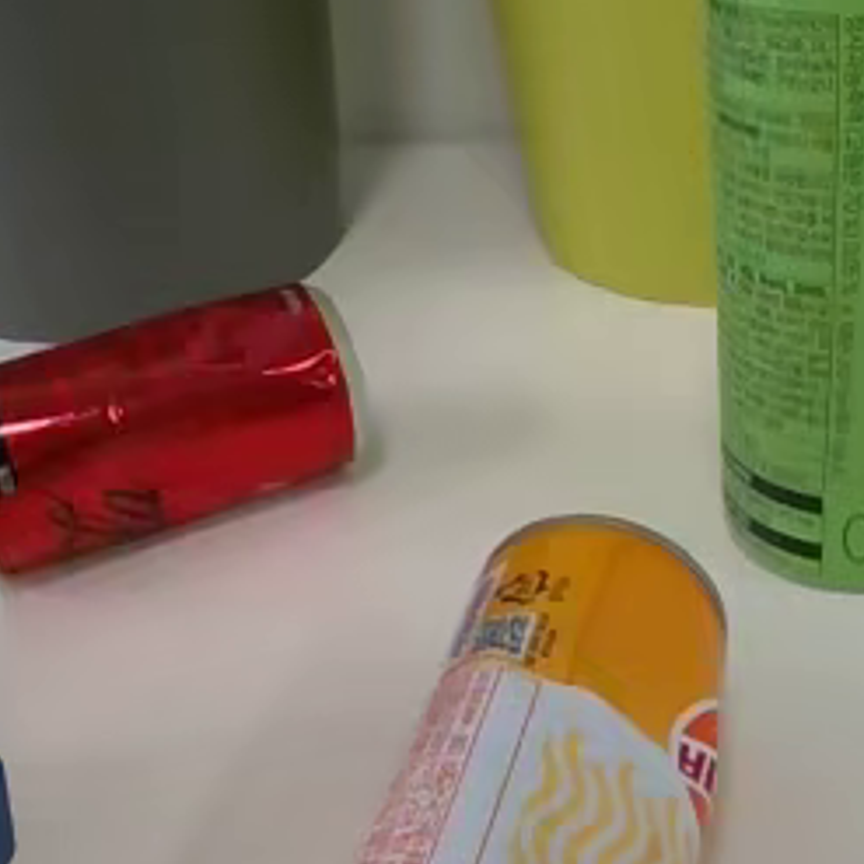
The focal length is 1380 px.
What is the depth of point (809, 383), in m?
0.295
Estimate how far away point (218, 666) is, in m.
0.321
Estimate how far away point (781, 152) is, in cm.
27.3
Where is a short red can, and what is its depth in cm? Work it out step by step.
Position in the image: (190, 414)
Endpoints: (126, 326), (188, 523)
Size in pixels = sqrt((188 - 126)**2 + (523 - 326)**2) = 207 px
Actual size ~ 5.4 cm
Depth = focal length * actual size / size in pixels = 1380 * 5.4 / 207 = 36.0 cm
